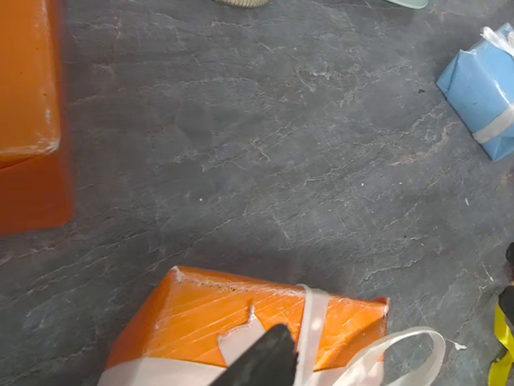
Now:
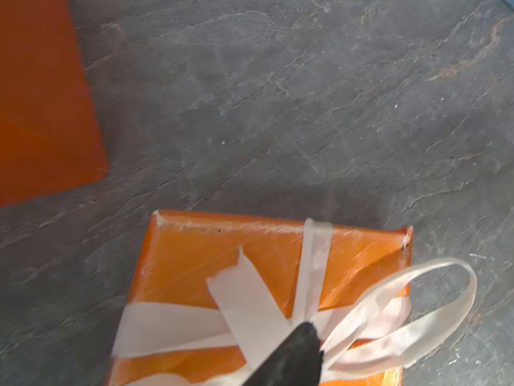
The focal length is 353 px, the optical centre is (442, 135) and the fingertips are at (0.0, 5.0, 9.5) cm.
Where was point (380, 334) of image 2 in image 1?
out of view
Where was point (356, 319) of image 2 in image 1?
[346, 381]
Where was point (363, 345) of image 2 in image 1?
out of view
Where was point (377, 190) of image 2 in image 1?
[339, 261]
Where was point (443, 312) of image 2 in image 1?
[412, 376]
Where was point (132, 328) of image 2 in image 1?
[141, 385]
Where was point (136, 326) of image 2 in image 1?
[145, 382]
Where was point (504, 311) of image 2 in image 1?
[437, 383]
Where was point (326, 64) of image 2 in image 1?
[306, 138]
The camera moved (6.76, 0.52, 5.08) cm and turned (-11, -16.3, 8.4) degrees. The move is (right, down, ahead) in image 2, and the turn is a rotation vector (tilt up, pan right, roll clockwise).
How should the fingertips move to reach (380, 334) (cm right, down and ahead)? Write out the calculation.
Same point in image 1: out of view, so can't triangulate
Depth ≈ 18.7 cm
Right of the camera ≈ -3.3 cm
Down from the camera ≈ 9.9 cm
From the fingertips = (right, down, depth) - fingertips = (-3.3, 9.9, 18.7) - (0.0, 5.0, 9.5) = (-3.3, 4.9, 9.2) cm
If I closed now, would that point be between the fingertips? no
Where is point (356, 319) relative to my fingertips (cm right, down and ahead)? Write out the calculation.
Same point in image 1: (346, 381)
Lens distortion: small
Corrected for the turn = (346, 381) rotated by (11, 16.3, -8.4) degrees = (481, 290)
Parallax in x = 481 - 356 = 125 px
Pixels from centre = 481 - 442 = 39 px
Depth = (focal length · move right - pixels from centre · move ahead) / parallax = (353 · 6.76 - 39 · 5.08) / 125 = (2386.28 - 198.12) / 125 = 2188.16 / 125 = 17.5 cm
Right of the camera ≈ -4.3 cm
Down from the camera ≈ 8.5 cm
From the fingertips = (right, down, depth) - fingertips = (-4.3, 8.5, 17.5) - (0.0, 5.0, 9.5) = (-4.3, 3.5, 8.0) cm
If I closed now, would that point be between the fingertips? no
